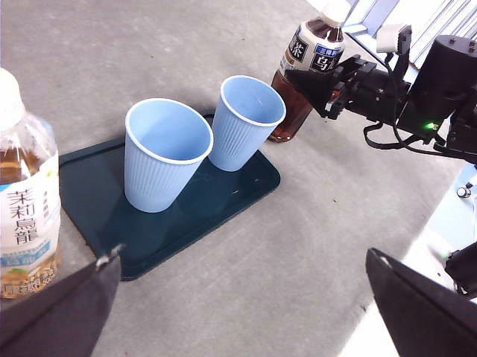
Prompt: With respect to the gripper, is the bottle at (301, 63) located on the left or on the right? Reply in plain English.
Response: The lateral correction needed for the bottle at (301, 63) is to the right.

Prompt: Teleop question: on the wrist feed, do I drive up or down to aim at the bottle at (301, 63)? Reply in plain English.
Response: Pointing the TCP at the bottle at (301, 63) means moving it in the image up.

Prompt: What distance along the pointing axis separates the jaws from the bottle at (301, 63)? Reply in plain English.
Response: The bottle at (301, 63) lies ahead of the gripper tips, along the gripper axis, by 35.8 centimetres.

